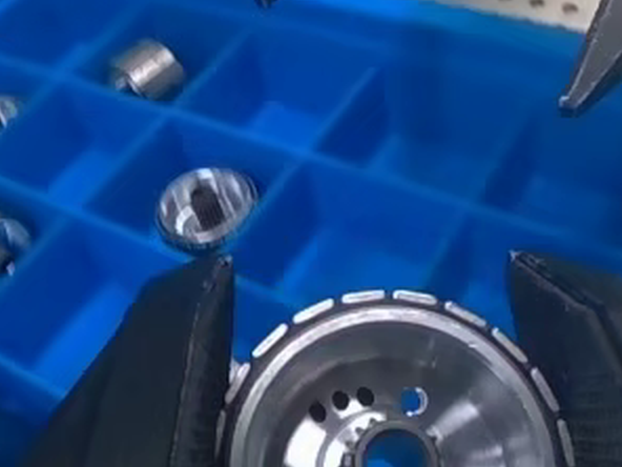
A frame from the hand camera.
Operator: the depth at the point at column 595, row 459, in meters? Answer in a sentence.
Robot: The estimated depth of the point at column 595, row 459 from the camera is 0.079m.
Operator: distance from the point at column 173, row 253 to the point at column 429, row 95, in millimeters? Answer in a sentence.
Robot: Measured in 3D, the distance from the point at column 173, row 253 to the point at column 429, row 95 is 104mm.
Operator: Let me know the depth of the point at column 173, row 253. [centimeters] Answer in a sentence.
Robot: Relative to the camera, the point at column 173, row 253 sits at a depth of 24.5cm.
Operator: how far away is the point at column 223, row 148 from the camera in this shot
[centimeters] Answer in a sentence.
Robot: In camera coordinates, the point at column 223, row 148 has a depth of 27.8cm.
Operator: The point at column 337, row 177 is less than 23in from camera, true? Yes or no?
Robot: yes
